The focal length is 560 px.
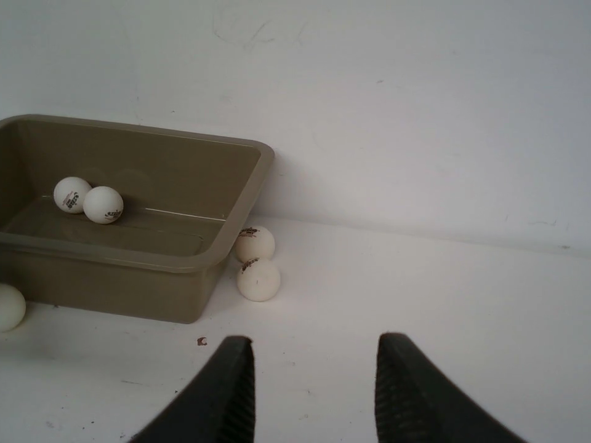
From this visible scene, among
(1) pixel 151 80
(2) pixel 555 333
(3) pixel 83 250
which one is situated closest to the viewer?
(3) pixel 83 250

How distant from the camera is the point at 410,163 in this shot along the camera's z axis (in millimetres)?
599

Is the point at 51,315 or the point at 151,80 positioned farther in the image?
the point at 151,80

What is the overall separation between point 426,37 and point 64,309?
1.365ft

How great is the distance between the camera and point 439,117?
56.4 cm

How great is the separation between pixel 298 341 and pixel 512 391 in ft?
0.58

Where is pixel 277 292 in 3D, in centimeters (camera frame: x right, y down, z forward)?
(-1.8, 6.9, 53.7)

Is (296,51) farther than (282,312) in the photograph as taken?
Yes

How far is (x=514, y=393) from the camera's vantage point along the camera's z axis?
1.440 ft

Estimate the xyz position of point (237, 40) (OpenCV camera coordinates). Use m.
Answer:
(-0.057, -0.180, 0.559)

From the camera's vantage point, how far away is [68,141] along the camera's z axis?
0.62 m

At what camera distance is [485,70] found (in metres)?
0.53

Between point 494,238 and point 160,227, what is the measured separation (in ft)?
1.23

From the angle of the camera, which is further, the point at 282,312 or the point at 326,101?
the point at 326,101

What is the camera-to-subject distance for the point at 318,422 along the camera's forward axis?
1.350ft

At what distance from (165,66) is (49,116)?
147 millimetres

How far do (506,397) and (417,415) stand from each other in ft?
1.29

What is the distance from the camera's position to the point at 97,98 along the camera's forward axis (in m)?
0.62

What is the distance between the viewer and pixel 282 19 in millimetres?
540

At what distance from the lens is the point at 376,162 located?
0.60 m

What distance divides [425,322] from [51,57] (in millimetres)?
475

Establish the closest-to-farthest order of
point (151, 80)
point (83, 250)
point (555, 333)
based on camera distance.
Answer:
point (83, 250) < point (555, 333) < point (151, 80)

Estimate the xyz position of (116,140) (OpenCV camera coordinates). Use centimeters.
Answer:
(-19.5, -8.8, 61.2)
